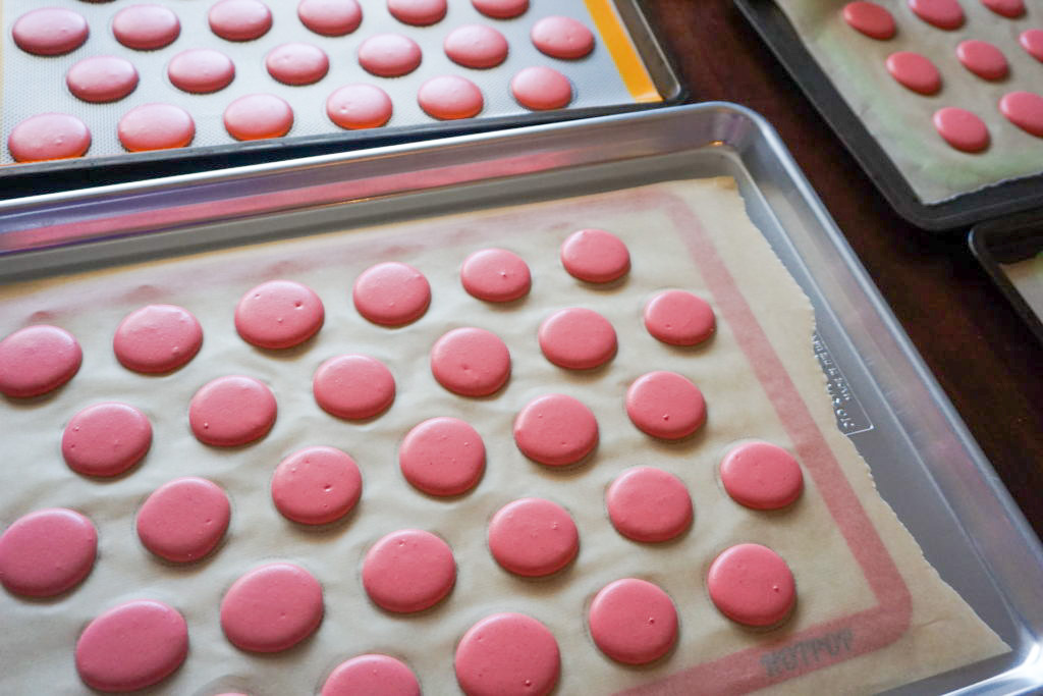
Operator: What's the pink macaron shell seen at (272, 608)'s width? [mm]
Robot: roughly 39 mm
